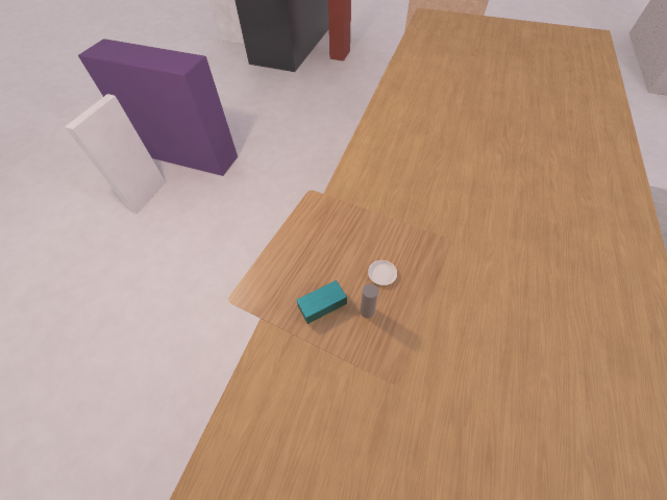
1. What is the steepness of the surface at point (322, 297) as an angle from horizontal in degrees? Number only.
0
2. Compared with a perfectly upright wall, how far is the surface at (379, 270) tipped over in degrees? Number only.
89
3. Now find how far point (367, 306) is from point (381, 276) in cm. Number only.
10.4
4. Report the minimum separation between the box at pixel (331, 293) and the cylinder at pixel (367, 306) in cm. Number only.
2.7
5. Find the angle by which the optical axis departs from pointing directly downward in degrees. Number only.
35
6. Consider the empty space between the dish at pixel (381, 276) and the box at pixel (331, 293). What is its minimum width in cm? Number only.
6.5
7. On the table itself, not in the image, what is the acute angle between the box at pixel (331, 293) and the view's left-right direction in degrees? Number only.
29
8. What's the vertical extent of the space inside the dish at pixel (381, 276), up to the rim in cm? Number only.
0.7
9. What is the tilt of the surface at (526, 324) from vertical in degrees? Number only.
90
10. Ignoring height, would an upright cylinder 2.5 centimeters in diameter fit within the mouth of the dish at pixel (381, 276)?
yes
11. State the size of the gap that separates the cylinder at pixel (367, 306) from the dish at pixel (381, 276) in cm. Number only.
4.4
